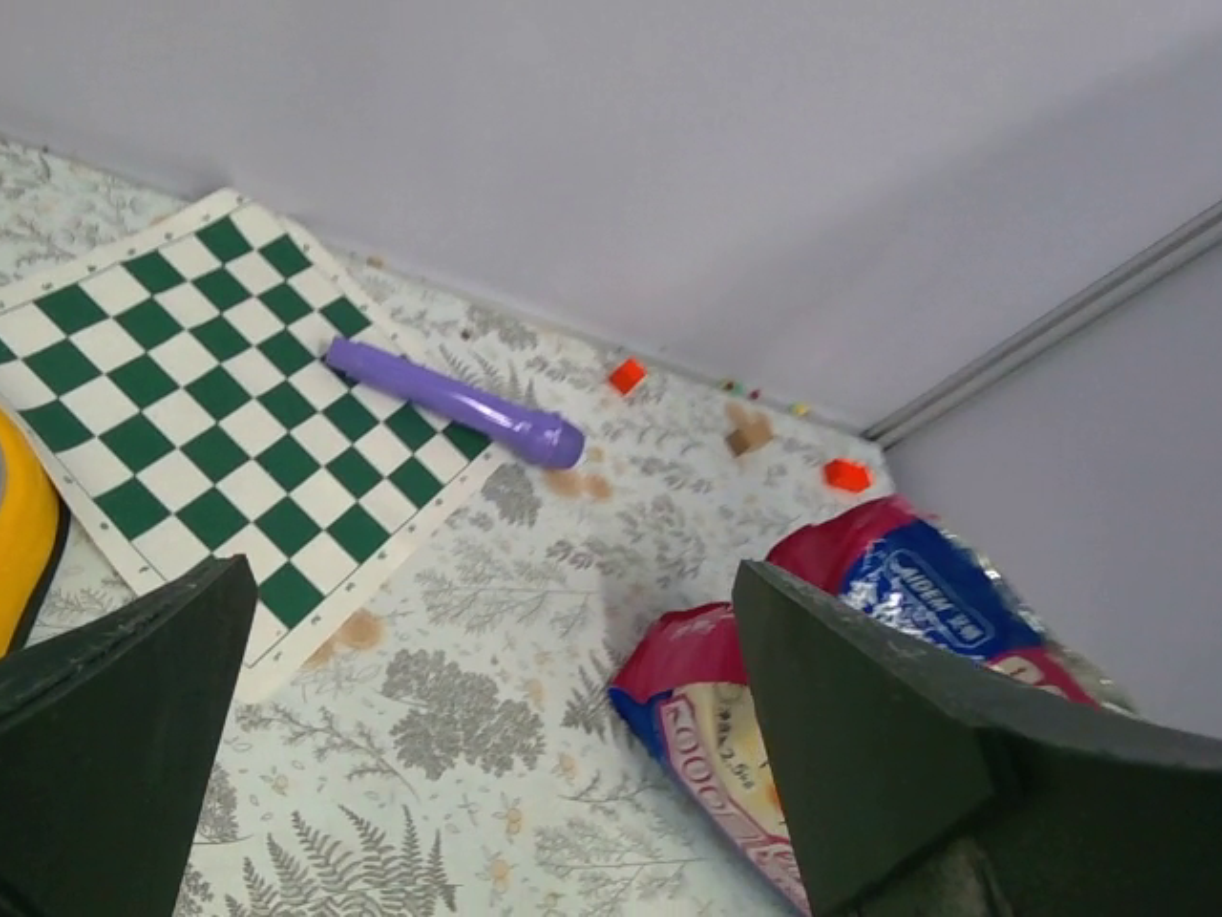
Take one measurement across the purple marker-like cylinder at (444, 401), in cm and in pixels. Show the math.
Actual span ≈ 23.2 cm
Opposite edges: (325, 357), (581, 452)
Span in the image = √((581 − 325)² + (452 − 357)²) = 273 px
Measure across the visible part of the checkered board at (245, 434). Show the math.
Actual span ≈ 32.9 cm
Opposite edges: (76, 261), (384, 577)
Span in the image = √((384 − 76)² + (577 − 261)²) = 441 px
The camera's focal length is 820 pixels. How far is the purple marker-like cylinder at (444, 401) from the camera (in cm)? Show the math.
Distance from the camera = focal length × actual span / span in the image = 820 × 23.2 / 273 = 69.7 cm
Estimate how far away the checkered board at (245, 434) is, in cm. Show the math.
Distance from the camera = focal length × actual span / span in the image = 820 × 32.9 / 441 = 61.2 cm
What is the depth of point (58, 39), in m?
0.59
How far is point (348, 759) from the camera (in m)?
0.53
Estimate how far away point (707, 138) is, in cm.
69.0
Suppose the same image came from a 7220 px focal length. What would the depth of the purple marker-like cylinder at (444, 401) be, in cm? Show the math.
Distance from the camera = focal length × actual span / span in the image = 7220 × 23.2 / 273 = 613.6 cm
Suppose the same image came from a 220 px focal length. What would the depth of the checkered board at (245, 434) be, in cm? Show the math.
Distance from the camera = focal length × actual span / span in the image = 220 × 32.9 / 441 = 16.4 cm
